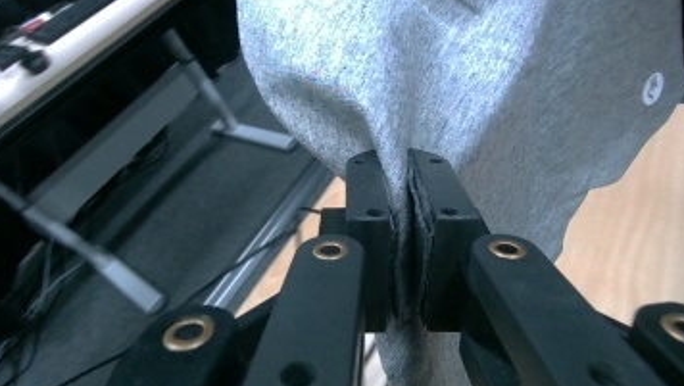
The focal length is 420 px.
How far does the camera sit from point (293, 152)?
172.9 cm

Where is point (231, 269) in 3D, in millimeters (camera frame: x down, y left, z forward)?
(258, 369, 1421)

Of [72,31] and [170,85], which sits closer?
[72,31]

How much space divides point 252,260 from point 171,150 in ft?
2.990

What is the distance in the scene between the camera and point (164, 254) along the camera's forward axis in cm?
158.2

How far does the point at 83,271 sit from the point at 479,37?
1887 millimetres

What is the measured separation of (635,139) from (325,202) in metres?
0.402

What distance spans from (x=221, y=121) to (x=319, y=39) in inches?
73.49

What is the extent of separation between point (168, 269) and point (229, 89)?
1072 mm

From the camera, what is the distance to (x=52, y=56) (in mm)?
1052

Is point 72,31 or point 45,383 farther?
point 45,383

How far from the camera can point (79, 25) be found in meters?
1.159

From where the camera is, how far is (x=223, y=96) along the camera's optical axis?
2.182 m

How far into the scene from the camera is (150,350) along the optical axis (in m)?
0.057

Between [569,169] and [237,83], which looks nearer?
[569,169]

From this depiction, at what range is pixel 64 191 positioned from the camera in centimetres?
145.2

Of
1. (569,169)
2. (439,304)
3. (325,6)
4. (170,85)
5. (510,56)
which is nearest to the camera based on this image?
(439,304)

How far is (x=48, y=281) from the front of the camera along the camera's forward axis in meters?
1.682

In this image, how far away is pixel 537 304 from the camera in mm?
60

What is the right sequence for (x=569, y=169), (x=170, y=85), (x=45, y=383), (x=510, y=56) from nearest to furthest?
1. (x=510, y=56)
2. (x=569, y=169)
3. (x=45, y=383)
4. (x=170, y=85)

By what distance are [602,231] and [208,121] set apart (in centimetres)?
197.8

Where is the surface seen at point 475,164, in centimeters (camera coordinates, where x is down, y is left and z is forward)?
(-0.9, -4.4, 13.5)

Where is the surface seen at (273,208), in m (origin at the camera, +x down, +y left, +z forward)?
(0.057, 0.249, 1.553)
